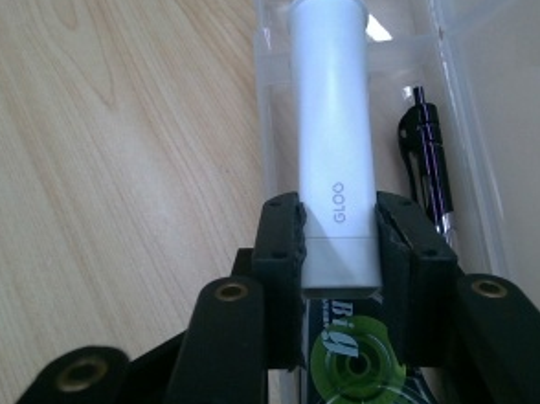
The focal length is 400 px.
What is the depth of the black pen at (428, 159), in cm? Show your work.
Physical size: about 1.5 cm
Edge pixels: (404, 164), (444, 157)
Size in pixels = sqrt((444 - 404)^2 + (164 - 157)^2) = 41 px
Distance = focal length * physical size / size in pixels = 400 * 1.5 / 41 = 14.6 cm
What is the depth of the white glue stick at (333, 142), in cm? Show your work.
Physical size: about 1.9 cm
Edge pixels: (298, 144), (370, 140)
Size in pixels = sqrt((370 - 298)^2 + (144 - 140)^2) = 72 px
Distance = focal length * physical size / size in pixels = 400 * 1.9 / 72 = 10.6 cm
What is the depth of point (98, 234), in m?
0.163
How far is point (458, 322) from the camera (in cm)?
6.8
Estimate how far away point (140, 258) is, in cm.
16.0
